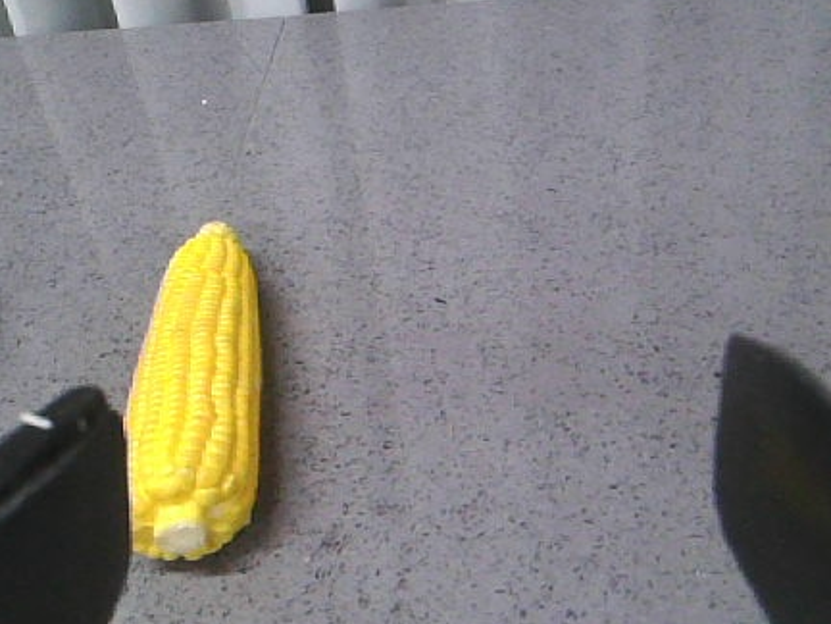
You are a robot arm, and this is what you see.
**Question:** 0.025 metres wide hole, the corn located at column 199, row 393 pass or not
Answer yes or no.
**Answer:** no

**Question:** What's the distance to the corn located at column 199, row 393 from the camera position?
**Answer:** Around 34.3 centimetres.

